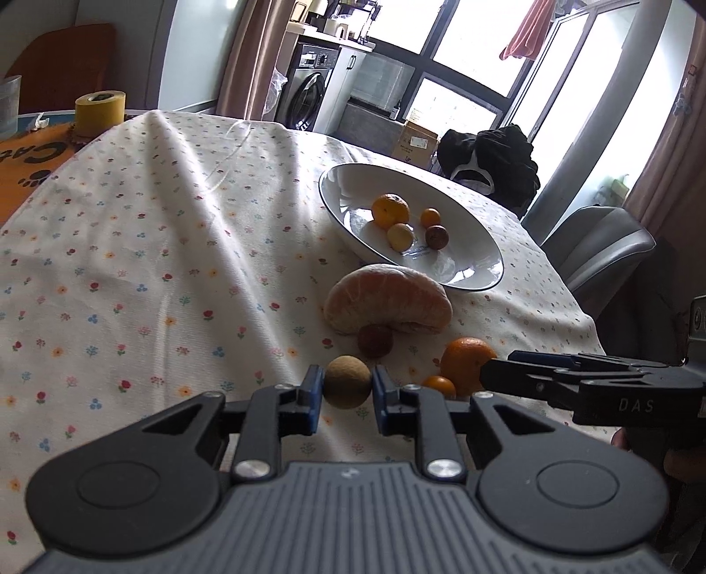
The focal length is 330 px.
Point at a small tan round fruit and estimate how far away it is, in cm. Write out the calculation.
Pixel: (347, 377)
Edges: (343, 409), (352, 356)
Size in pixels = sqrt((352 - 343)**2 + (409 - 356)**2) = 54 px
True size ~ 2.3 cm
Depth = focal length * true size / size in pixels = 330 * 2.3 / 54 = 14.1 cm
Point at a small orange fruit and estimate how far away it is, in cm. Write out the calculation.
Pixel: (391, 210)
Edges: (373, 216), (407, 204)
Size in pixels = sqrt((407 - 373)**2 + (216 - 204)**2) = 36 px
True size ~ 3.8 cm
Depth = focal length * true size / size in pixels = 330 * 3.8 / 36 = 34.8 cm
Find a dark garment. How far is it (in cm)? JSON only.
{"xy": [503, 152], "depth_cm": 111.0}
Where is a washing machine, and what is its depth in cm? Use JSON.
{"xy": [312, 64], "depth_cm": 146.3}
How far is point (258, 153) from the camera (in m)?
0.39
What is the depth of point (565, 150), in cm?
126.6
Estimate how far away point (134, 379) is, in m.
0.15
